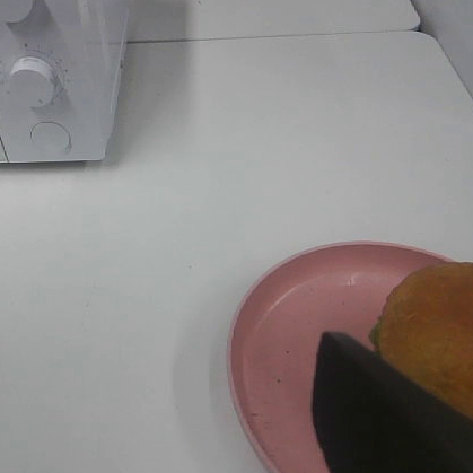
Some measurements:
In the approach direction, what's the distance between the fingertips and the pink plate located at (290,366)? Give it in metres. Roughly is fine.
0.20 m from the fingertips.
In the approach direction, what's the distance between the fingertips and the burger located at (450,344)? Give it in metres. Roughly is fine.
0.13 m from the fingertips.
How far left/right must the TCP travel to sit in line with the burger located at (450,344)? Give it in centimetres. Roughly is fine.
Roughly 14 cm to the right.
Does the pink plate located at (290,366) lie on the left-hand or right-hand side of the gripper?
I'd say right.
